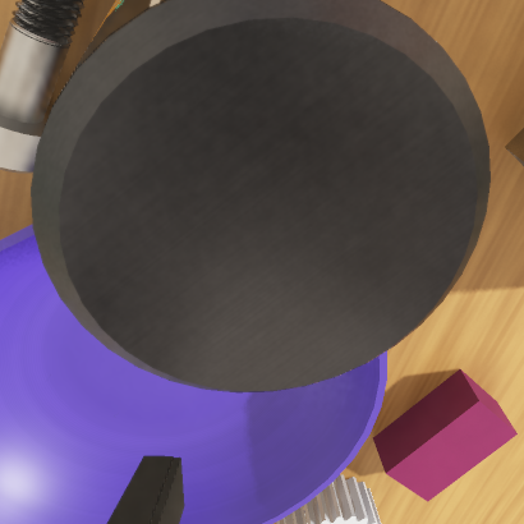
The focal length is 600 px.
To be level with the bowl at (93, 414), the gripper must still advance 0.123m.
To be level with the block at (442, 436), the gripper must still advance 0.142m.
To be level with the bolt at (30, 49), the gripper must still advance 0.081m.
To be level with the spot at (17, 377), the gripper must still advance 0.109m.
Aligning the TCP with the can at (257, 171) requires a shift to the left.
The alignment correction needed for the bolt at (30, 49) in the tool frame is 0.086m left and 0.066m up.
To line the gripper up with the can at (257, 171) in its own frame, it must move 0.054m up.
